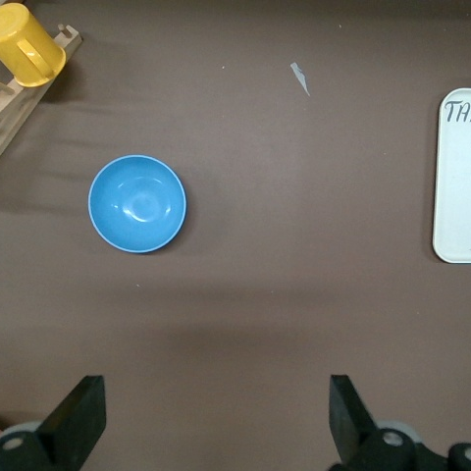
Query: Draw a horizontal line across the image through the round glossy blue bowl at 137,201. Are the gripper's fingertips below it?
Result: yes
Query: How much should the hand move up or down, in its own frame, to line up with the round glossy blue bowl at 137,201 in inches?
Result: 3.3 inches up
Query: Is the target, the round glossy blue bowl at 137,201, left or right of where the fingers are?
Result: left
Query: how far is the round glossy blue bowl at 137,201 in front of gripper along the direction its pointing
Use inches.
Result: 15.9 inches
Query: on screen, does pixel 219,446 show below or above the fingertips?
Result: below
